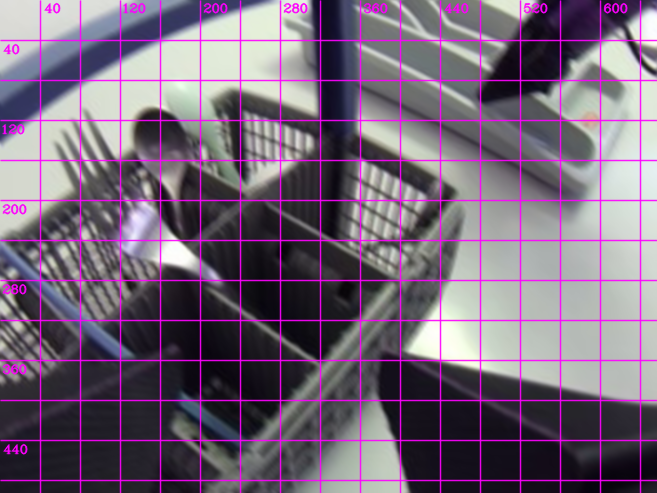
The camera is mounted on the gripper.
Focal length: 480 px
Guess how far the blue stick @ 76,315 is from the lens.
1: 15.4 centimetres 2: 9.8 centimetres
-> 1
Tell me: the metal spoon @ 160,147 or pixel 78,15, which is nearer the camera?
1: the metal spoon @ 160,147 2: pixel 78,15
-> 1
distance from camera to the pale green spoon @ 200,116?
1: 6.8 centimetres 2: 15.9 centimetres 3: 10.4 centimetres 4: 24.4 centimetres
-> 4
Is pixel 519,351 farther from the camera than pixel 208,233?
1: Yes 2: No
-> 1
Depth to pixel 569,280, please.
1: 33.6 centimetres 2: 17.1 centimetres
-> 1
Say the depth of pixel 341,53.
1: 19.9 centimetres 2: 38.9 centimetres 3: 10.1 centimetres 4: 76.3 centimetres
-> 1
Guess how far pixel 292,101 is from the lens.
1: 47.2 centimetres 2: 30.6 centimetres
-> 1
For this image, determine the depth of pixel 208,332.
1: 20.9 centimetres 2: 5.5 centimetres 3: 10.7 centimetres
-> 1
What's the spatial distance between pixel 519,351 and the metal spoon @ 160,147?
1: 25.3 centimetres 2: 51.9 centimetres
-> 1
